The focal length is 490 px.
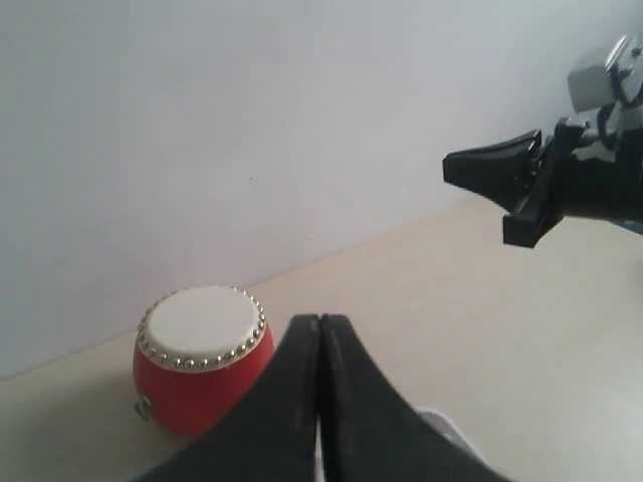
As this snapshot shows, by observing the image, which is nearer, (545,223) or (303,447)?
(303,447)

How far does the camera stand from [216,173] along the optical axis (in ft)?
2.029

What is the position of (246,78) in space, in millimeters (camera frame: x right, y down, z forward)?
(-87, -167, 592)

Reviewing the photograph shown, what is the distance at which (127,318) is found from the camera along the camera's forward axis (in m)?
0.622

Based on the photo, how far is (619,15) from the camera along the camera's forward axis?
1080 mm

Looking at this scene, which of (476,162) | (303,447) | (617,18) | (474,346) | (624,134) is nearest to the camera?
(303,447)

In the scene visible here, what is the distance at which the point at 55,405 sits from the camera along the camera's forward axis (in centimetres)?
52.7

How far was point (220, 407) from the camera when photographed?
18.26 inches

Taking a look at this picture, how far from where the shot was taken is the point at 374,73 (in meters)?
0.713

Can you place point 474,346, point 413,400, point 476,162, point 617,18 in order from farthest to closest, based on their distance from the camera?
point 617,18 → point 474,346 → point 413,400 → point 476,162

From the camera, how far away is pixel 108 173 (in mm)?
537

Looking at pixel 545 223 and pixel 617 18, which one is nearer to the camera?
pixel 545 223

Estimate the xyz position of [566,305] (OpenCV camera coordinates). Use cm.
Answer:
(34.8, 12.4, 70.5)

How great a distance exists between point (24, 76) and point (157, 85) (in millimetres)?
123

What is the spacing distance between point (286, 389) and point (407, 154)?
0.773 m

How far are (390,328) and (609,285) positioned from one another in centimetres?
36.3

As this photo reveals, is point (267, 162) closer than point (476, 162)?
No

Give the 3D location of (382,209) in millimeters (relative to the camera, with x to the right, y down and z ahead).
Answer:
(107, -15, 845)

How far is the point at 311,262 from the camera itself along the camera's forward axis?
78.7cm

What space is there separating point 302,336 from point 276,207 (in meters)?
0.603

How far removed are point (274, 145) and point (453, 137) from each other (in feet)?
1.257

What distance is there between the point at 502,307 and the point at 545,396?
15.8cm

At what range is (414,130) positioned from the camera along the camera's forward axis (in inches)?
32.07
